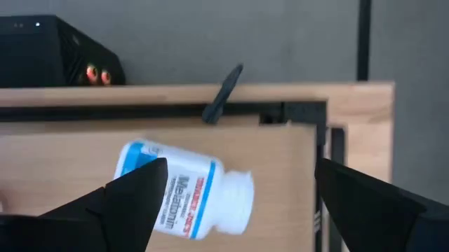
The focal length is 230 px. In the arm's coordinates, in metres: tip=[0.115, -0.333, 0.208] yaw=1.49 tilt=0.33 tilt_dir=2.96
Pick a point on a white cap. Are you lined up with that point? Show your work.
White cap: at (236, 199)
Spot straight below the gripper: (233, 149)
Gap right in the image ≈ -0.001 m
Gap up in the image ≈ -0.027 m
Image right, in the arm's axes = (cos(yaw), sin(yaw)) = (cos(1.49), sin(1.49)) = (0.081, 0.997)
Image up, in the arm's axes = (-sin(yaw), cos(yaw)) = (-0.997, 0.081)
Move = gap right · image right + gap up · image up = -0.001 · (0.081, 0.997) + (-0.027) · (-0.997, 0.081) = (0.027, -0.003) m
New position = tip + move = (0.115, -0.333) + (0.027, -0.003) = (0.142, -0.336) m
Length of the move = √(0.027² + (-0.003)²) = 0.027 m
Lined up (within 0.02 m)? 0.027 ≥ 0.02, so no
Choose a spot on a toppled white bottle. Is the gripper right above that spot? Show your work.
Toppled white bottle: at (209, 194)
Spot straight below the gripper: (233, 149)
Gap right in the image ≈ -0.017 m
Gap up in the image ≈ -0.021 m
Image right, in the arm's axes = (cos(yaw), sin(yaw)) = (cos(1.49), sin(1.49)) = (0.081, 0.997)
Image up, in the arm's axes = (-sin(yaw), cos(yaw)) = (-0.997, 0.081)
Move = gap right · image right + gap up · image up = -0.017 · (0.081, 0.997) + (-0.021) · (-0.997, 0.081) = (0.020, -0.019) m
New position = tip + move = (0.115, -0.333) + (0.020, -0.019) = (0.135, -0.352) m
Length of the move = √(0.020² + (-0.019)²) = 0.028 m
Lined up (within 0.02 m)? 0.028 ≥ 0.02, so no
